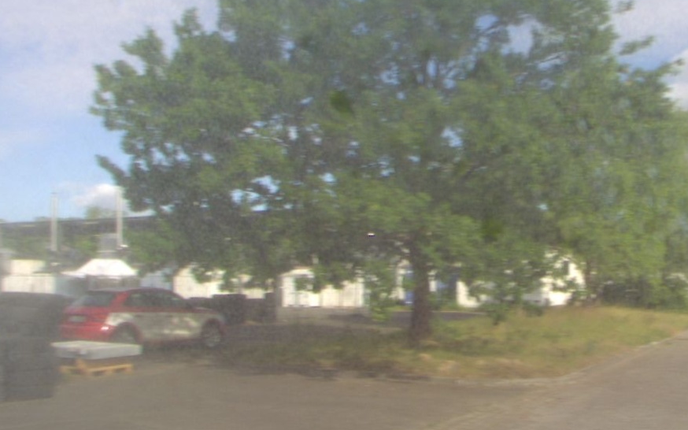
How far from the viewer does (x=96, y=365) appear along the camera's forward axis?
1385cm

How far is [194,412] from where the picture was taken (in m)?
9.44

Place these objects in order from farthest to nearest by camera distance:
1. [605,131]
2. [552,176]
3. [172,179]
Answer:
[172,179] → [552,176] → [605,131]

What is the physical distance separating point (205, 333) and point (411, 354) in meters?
6.09

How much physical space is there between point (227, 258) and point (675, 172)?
2123cm

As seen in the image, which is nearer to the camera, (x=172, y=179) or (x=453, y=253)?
(x=453, y=253)

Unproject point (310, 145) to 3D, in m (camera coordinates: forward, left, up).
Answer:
(14.55, 0.58, 1.21)

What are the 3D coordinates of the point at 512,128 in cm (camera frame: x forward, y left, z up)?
(1247, -272, 134)

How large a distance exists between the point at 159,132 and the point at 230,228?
483cm

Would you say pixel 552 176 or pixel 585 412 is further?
pixel 552 176

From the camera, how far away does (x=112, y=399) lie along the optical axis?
34.0 ft

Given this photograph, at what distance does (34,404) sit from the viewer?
10221 mm

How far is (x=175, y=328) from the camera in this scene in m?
18.0

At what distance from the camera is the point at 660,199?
28879 mm

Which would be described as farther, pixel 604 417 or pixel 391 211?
pixel 391 211

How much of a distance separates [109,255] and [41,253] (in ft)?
47.7

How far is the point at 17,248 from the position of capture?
253 feet

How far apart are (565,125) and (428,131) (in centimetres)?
254

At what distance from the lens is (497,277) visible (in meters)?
12.5

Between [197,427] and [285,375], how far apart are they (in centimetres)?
518

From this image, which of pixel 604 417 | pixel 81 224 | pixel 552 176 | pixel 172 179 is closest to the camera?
pixel 604 417

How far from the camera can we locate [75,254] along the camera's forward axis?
246ft

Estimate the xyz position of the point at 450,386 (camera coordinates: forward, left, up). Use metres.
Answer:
(12.41, -1.75, -2.69)
